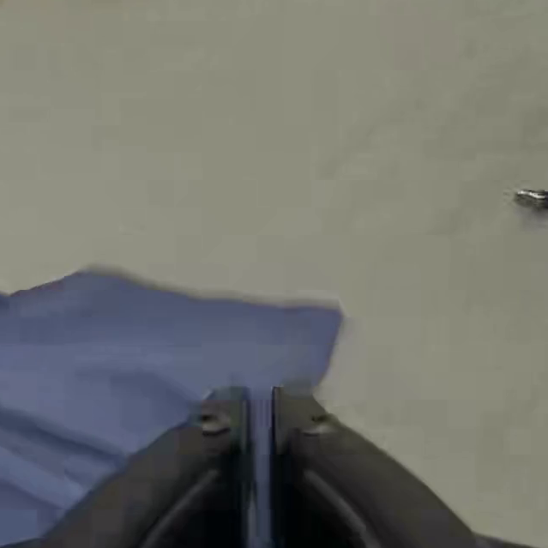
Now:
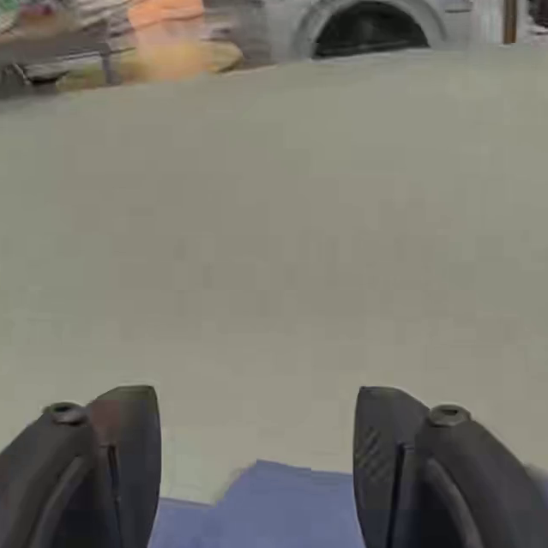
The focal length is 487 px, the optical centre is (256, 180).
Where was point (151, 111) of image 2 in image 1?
[29, 22]
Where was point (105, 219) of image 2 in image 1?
out of view
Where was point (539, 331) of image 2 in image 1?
[389, 346]
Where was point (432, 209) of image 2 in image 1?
[292, 149]
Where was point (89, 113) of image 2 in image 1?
out of view
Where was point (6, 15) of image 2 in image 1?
out of view
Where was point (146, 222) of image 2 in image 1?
out of view
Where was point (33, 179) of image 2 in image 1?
out of view
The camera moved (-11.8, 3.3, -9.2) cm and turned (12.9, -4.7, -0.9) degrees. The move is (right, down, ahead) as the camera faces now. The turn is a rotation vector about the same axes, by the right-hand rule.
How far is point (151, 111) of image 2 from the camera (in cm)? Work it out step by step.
Same point in image 1: (29, 22)
Lens distortion: too large to triangulate
Estimated depth ≈ 90.2 cm
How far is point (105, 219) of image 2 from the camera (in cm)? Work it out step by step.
Same point in image 1: out of view, so can't triangulate
Estimated depth ≈ 55.0 cm
